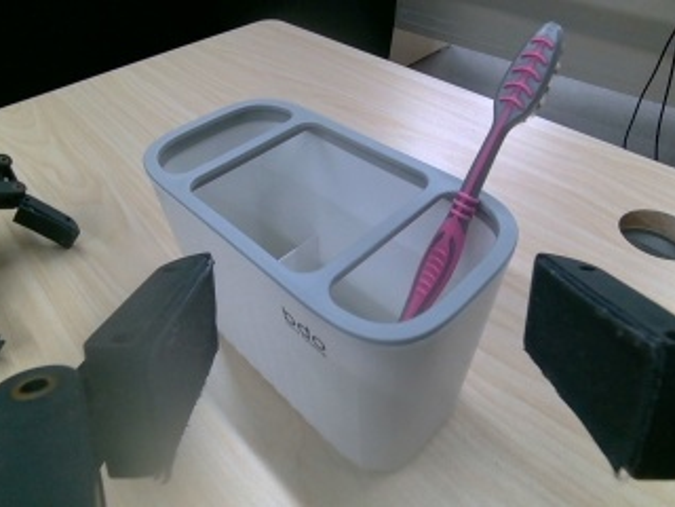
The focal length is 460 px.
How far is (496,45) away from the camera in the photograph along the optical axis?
1.585m

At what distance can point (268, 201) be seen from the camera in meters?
0.239

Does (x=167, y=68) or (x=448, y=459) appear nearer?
(x=448, y=459)

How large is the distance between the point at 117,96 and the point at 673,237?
0.534 meters

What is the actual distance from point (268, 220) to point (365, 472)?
0.445ft

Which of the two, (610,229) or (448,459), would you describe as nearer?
(448,459)

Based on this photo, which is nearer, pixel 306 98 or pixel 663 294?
pixel 663 294

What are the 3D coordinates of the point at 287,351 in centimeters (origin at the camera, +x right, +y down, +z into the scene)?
(-1.9, 3.7, 17.4)

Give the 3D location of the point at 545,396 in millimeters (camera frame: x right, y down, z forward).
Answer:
(103, 71, 229)

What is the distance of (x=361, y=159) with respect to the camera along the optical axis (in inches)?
7.88

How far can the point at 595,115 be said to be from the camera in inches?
66.96

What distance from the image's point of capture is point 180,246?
217mm

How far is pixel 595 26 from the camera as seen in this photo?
52.15 inches

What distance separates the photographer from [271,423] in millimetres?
224

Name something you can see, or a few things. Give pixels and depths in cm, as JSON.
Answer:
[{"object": "grey three-compartment holder", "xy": [306, 275], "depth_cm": 14.1}, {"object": "pink toothbrush", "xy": [473, 180], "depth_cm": 15.9}]

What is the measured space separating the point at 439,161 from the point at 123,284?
0.844 feet

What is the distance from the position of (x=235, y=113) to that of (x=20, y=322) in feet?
0.628

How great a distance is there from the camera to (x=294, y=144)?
0.216m
